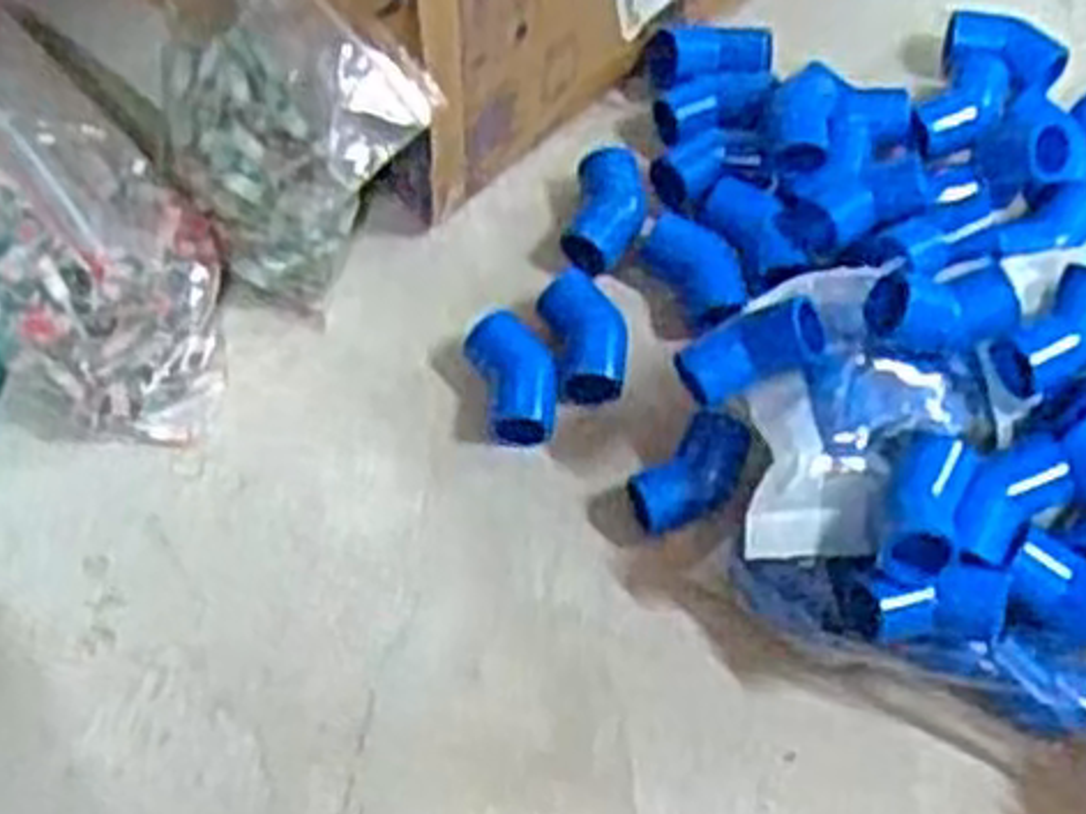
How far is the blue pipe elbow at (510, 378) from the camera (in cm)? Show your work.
Endpoints: (494, 310), (539, 444)
Physical span ≈ 5.7 cm
Apparent span = √((539 − 494)² + (444 − 310)²) = 141 px
Focal length ≈ 1560 px
Distance from the camera = focal length × physical span ÷ apparent span = 1560 × 5.7 ÷ 141 = 63.1 cm
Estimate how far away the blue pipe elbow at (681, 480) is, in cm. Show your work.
Endpoints: (745, 423), (641, 527)
Physical span ≈ 5.7 cm
Apparent span = √((745 − 641)² + (527 − 423)²) = 147 px
Distance from the camera = focal length × physical span ÷ apparent span = 1560 × 5.7 ÷ 147 = 60.5 cm
